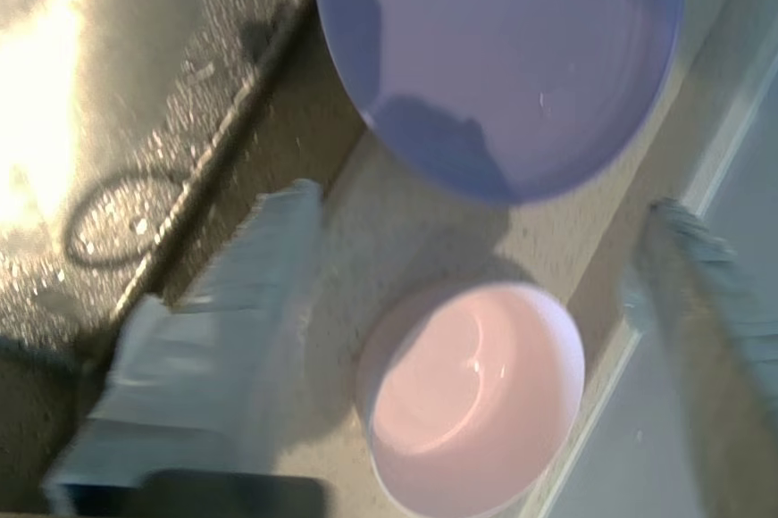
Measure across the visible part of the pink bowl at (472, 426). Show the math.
Real size ≈ 11.6 cm
Endpoints: (465, 290), (478, 516)
Size in pixels = √((478 − 465)² + (516 − 290)²) = 226 px
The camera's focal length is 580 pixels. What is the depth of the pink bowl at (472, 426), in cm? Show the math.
Depth = focal length × real size / size in pixels = 580 × 11.6 / 226 = 29.8 cm
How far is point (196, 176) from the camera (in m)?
0.441
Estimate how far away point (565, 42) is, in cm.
30.1
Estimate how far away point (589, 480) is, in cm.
32.5
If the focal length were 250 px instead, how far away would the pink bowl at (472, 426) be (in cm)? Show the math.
Depth = focal length × real size / size in pixels = 250 × 11.6 / 226 = 12.8 cm
